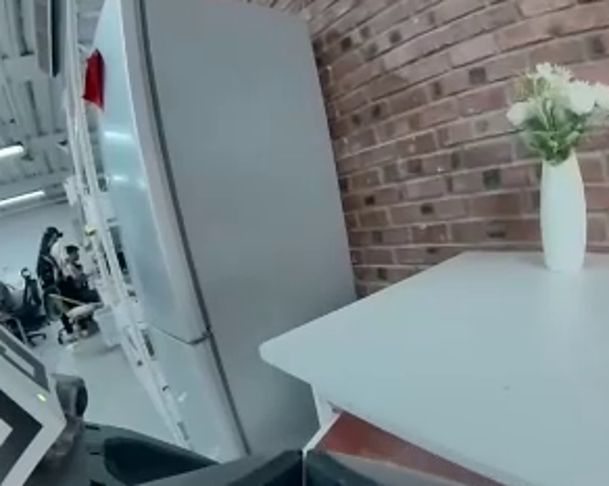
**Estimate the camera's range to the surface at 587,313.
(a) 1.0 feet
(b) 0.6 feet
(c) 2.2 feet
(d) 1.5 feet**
(a) 1.0 feet

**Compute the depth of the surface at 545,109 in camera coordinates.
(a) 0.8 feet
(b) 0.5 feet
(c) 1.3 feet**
(c) 1.3 feet

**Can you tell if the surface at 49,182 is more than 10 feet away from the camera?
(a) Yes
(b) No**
(a) Yes

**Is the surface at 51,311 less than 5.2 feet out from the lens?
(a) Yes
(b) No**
(b) No

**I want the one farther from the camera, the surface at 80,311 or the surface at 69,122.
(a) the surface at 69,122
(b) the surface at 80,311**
(b) the surface at 80,311

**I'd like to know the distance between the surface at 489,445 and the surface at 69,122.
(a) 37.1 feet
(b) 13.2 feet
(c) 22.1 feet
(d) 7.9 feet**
(d) 7.9 feet

